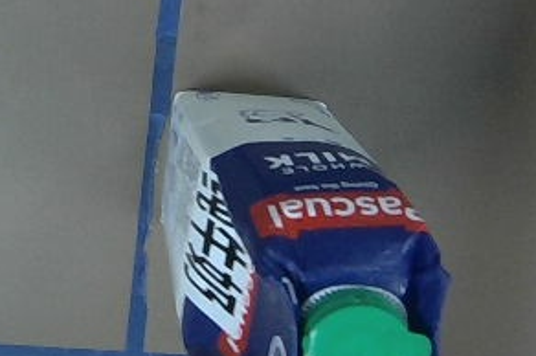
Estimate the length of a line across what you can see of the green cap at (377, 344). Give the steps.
Actual size ≈ 3.6 cm
Edge pixels: (303, 344), (430, 344)
Size in pixels = 430 - 303 = 127 px
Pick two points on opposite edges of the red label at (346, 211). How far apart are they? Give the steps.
Actual size ≈ 5.0 cm
Edge pixels: (252, 217), (413, 208)
Size in pixels = sqrt((413 - 252)^2 + (217 - 208)^2) = 161 px
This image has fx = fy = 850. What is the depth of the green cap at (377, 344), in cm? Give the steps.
Distance from the camera = focal length * actual size / size in pixels = 850 * 3.6 / 127 = 24.1 cm
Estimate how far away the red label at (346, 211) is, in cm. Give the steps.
Distance from the camera = focal length * actual size / size in pixels = 850 * 5.0 / 161 = 26.4 cm
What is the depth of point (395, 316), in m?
0.24
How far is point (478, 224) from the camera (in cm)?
44.3
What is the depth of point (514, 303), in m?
0.46
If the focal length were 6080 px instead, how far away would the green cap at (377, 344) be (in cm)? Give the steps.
Distance from the camera = focal length * actual size / size in pixels = 6080 * 3.6 / 127 = 172.3 cm
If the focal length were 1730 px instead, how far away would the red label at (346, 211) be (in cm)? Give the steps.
Distance from the camera = focal length * actual size / size in pixels = 1730 * 5.0 / 161 = 53.7 cm
